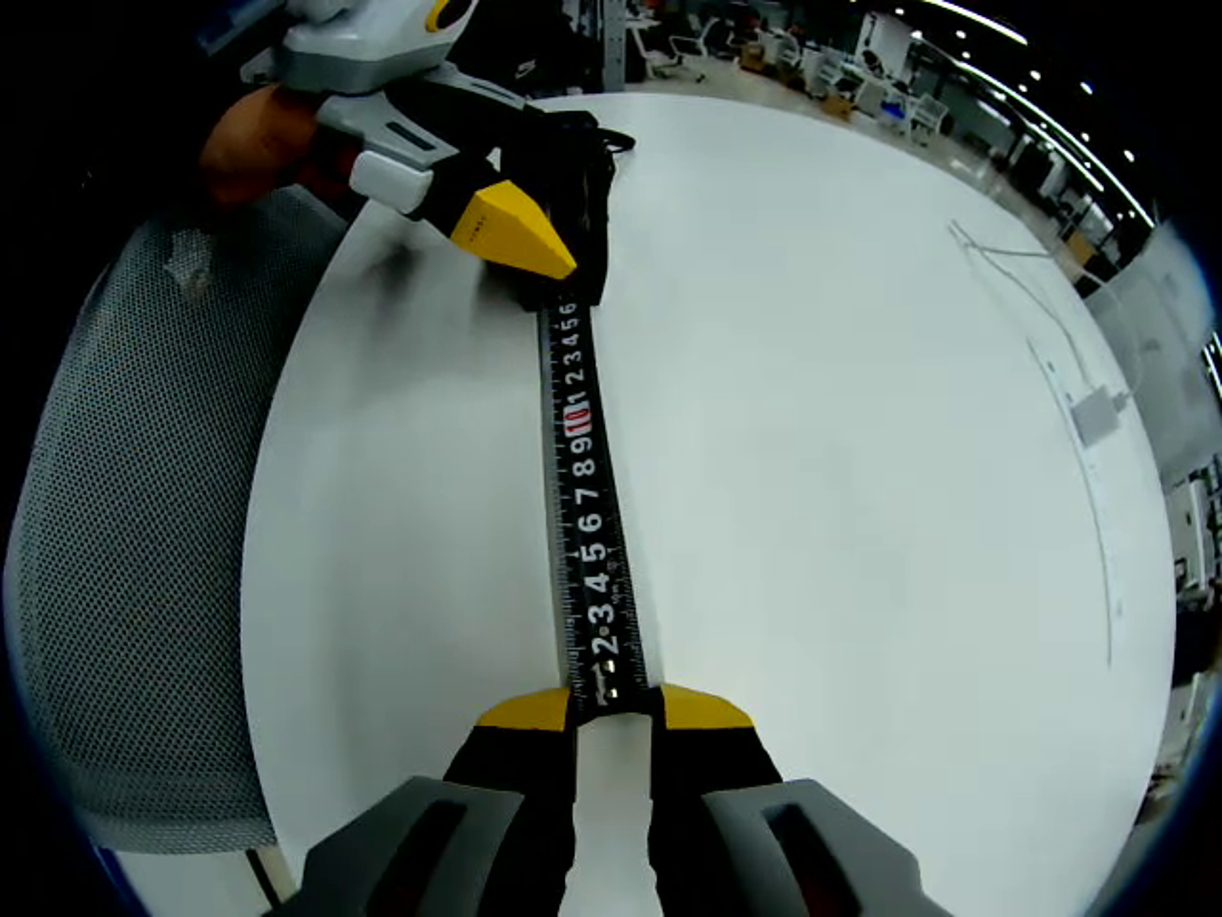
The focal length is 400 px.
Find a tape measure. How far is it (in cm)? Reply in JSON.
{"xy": [604, 654], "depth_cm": 11.0}
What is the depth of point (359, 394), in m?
0.165
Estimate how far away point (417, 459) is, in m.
0.153
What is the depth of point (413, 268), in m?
0.198
